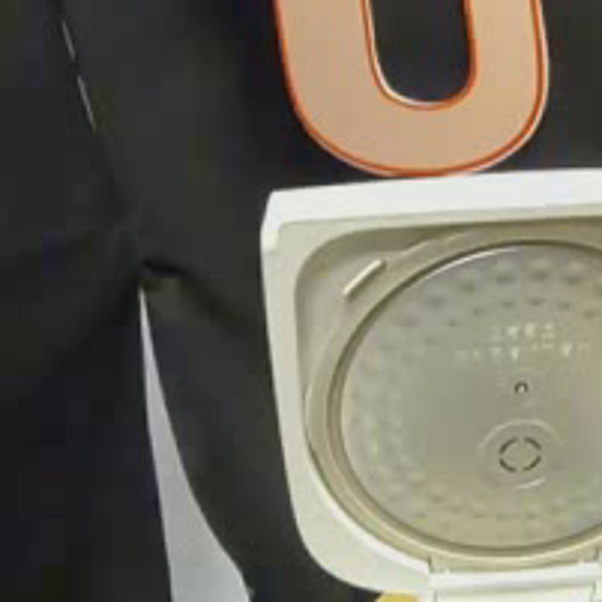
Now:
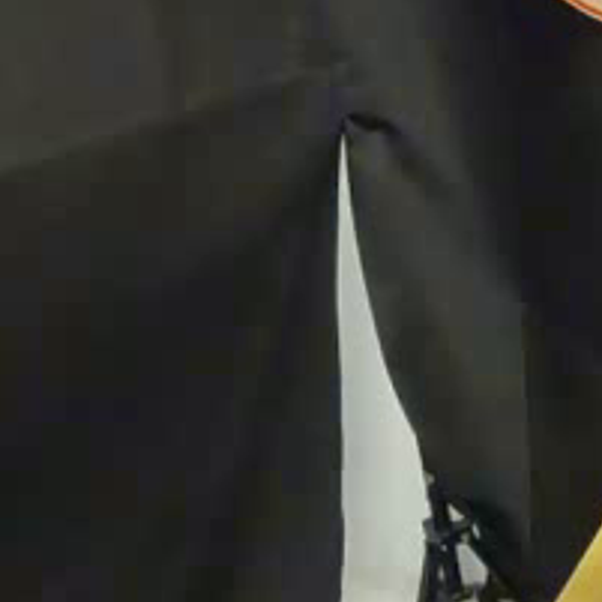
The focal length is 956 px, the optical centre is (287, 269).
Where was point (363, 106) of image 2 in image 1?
[156, 253]
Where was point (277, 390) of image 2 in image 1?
[83, 513]
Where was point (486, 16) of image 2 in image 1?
[269, 161]
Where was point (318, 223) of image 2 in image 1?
[116, 362]
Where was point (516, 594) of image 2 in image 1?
out of view
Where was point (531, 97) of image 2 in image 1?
hidden
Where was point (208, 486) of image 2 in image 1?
out of view
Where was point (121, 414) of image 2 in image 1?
out of view
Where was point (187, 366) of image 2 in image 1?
out of view
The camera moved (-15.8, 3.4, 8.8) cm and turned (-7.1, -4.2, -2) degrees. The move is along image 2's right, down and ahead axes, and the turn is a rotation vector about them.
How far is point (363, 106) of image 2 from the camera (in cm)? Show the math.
In image 1: (156, 253)
Lens distortion: too large to triangulate
Estimated depth ≈ 107.5 cm
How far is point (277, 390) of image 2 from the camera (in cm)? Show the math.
In image 1: (83, 513)
Lens distortion: too large to triangulate
Estimated depth ≈ 104.8 cm
